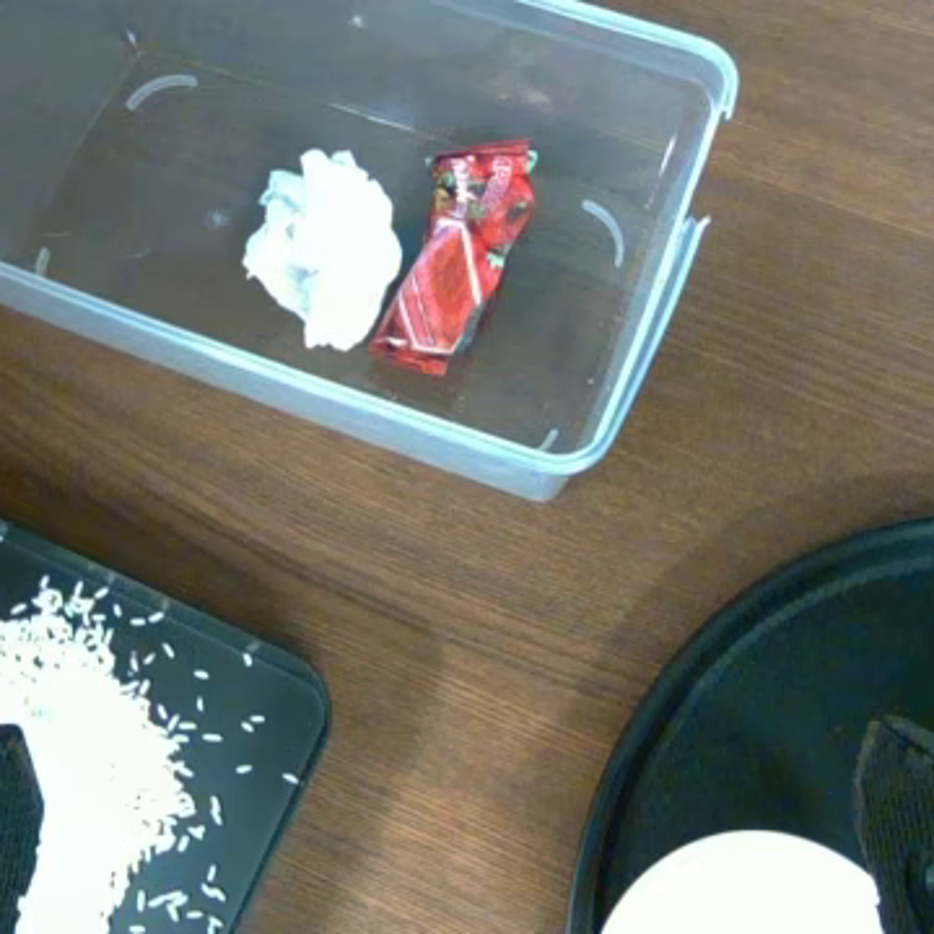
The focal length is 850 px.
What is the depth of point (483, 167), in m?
0.396
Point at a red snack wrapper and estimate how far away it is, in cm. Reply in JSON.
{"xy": [483, 177], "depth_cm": 39.6}
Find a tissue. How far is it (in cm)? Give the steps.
Position in the image: (323, 255)
Edge pixels: (273, 294), (386, 198)
Apparent size = √((386 − 273)² + (294 − 198)²) = 148 px
Actual size ≈ 6.7 cm
Depth = focal length × actual size ÷ apparent size = 850 × 6.7 ÷ 148 = 38.5 cm
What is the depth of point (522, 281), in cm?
40.8
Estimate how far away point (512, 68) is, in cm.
38.3
